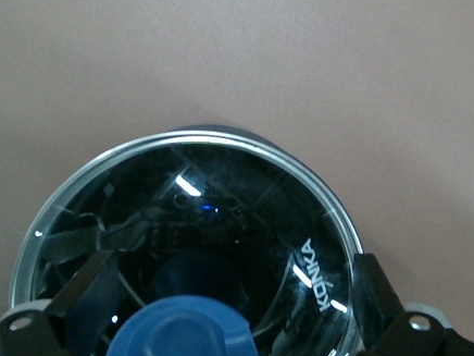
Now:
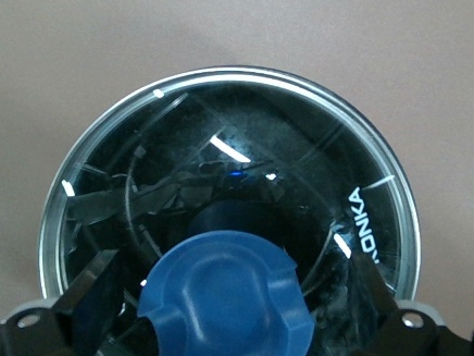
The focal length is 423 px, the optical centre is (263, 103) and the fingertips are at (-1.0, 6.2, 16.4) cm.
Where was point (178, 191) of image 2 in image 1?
[147, 228]
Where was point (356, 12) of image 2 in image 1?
[311, 58]
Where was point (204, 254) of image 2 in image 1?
[165, 316]
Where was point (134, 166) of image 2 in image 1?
[105, 206]
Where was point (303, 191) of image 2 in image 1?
[260, 233]
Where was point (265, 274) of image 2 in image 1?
[222, 333]
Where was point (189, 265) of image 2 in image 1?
[151, 327]
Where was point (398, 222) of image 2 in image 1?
[349, 269]
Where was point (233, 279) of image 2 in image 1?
[193, 336]
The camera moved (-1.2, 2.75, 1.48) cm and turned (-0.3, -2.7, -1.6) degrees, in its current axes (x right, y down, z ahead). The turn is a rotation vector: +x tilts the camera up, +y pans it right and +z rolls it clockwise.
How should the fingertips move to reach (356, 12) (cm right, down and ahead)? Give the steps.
Match in image 1: (311, 58)
Lens distortion: small
Corrected for the turn = (311, 58) rotated by (0.3, 2.7, 1.6) degrees = (333, 57)
Shift in y = 57 − 12 = 45 px
Pixels from centre = 57 − 103 = -46 px
Depth = (focal length × move down − pixels from centre × move ahead) / shift = (423 × 2.75 − (-46) × 1.48) / 45 = (1163.25 − (-68.08)) / 45 = 1231.33 / 45 = 27.4 cm
Right of the camera = (x − centre x) × depth / focal length = (356 − 263) × 27.4 / 423 = 6.0 cm
Down from the camera = (y − centre y) × depth / focal length = (12 − 103) × 27.4 / 423 = -5.9 cm
Offset = (right, down, depth) − fingertips = (6.0, -5.9, 27.4) − (-1.0, 6.2, 16.4) = (7.0, -12.1, 11.0) cm
If I closed now, would that point be between the fingertips? no
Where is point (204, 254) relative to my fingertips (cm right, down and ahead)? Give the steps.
Match in image 1: (165, 316)
Lens distortion: small
Corrected for the turn = (165, 316) rotated by (0.3, 2.7, 1.6) degrees = (180, 309)
Shift in y = 309 − 254 = 55 px
Pixels from centre = 309 − 103 = 206 px
Depth = (focal length × move down − pixels from centre × move ahead) / shift = (423 × 2.75 − 206 × 1.48) / 55 = (1163.25 − 304.88) / 55 = 858.37 / 55 = 15.6 cm
Right of the camera = (x − centre x) × depth / focal length = (204 − 263) × 15.6 / 423 = -2.2 cm
Down from the camera = (y − centre y) × depth / focal length = (254 − 103) × 15.6 / 423 = 5.6 cm
Offset = (right, down, depth) − fingertips = (-2.2, 5.6, 15.6) − (-1.0, 6.2, 16.4) = (-1.2, -0.6, -0.8) cm
If I closed now, would that point be between the fingertips? yes
